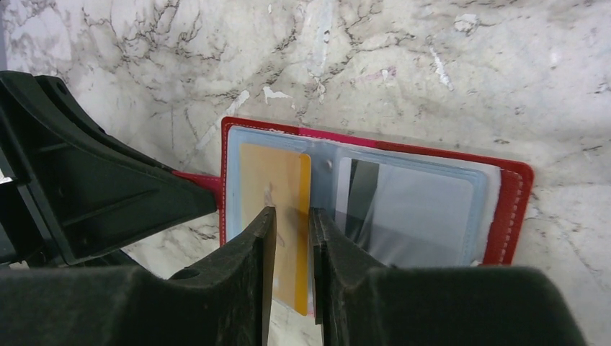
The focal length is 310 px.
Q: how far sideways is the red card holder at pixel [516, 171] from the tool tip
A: 8.3 cm right
